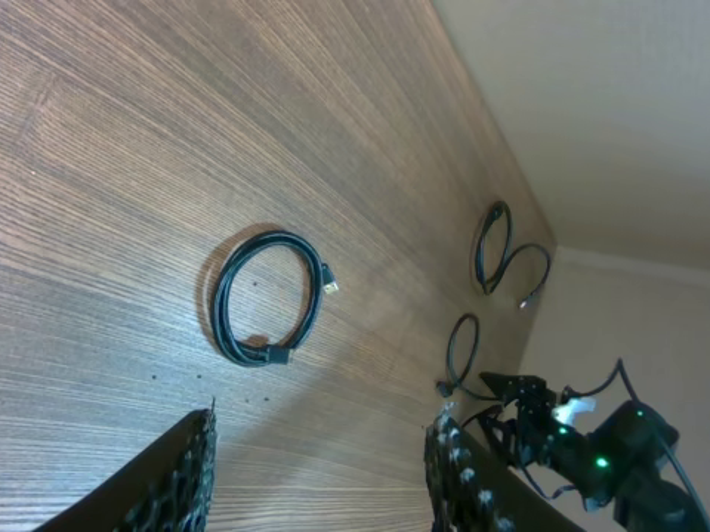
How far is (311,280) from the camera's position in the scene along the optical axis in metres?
0.429

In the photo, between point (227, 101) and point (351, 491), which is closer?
point (227, 101)

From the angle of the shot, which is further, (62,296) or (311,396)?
(311,396)

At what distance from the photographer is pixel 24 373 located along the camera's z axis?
25.6 centimetres

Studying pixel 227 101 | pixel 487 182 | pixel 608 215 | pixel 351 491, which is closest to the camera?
pixel 227 101

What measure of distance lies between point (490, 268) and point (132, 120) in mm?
587

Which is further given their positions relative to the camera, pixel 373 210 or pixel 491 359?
pixel 491 359

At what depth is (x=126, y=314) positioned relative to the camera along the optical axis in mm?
298

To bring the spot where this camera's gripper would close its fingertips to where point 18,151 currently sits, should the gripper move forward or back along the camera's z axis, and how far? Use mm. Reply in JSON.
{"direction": "forward", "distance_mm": 140}

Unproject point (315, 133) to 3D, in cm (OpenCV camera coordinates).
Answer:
(-3.4, -11.1, 40.3)

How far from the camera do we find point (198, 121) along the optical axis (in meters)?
0.314

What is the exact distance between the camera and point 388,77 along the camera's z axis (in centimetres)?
46.6

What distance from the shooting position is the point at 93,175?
267 mm

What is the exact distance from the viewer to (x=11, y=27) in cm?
22.3

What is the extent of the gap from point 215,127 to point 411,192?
0.870 feet

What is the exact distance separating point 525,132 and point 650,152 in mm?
152

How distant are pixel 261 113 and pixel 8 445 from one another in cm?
26.7

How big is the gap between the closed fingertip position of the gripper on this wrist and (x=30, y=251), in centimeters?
23.2

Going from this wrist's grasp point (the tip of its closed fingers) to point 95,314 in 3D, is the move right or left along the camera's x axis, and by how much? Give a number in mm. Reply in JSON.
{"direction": "left", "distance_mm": 151}

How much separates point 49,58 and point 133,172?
7.3 cm

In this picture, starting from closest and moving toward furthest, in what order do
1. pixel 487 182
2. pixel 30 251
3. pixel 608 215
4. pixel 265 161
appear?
pixel 30 251, pixel 265 161, pixel 487 182, pixel 608 215

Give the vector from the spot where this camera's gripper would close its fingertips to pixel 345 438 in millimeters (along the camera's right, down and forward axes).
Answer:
(-5, 154, 428)

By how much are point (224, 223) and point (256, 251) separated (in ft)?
0.110

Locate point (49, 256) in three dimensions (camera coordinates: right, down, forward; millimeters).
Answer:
(-170, -5, 256)

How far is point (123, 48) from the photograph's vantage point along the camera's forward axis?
26.7 cm

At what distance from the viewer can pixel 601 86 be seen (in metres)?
0.541

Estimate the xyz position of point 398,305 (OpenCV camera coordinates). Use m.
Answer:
(0.049, 0.045, 0.558)
